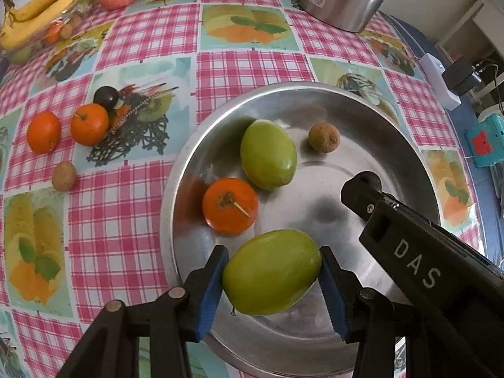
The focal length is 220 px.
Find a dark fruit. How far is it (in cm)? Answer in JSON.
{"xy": [106, 97], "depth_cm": 14.4}
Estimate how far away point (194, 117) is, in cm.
17.3
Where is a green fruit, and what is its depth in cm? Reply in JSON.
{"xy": [270, 272], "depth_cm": 9.2}
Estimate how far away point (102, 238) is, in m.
0.131
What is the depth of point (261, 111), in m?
0.163
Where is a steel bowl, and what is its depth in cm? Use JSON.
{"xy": [294, 346], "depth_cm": 13.5}
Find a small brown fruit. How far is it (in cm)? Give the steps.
Location: (322, 136)
Edge pixels: (322, 152), (326, 122)
Apparent span = sqrt((326 - 322)**2 + (152 - 122)**2) = 30 px
Actual span ~ 2.5 cm
Depth = focal length * actual span / apparent span = 220 * 2.5 / 30 = 18.3 cm
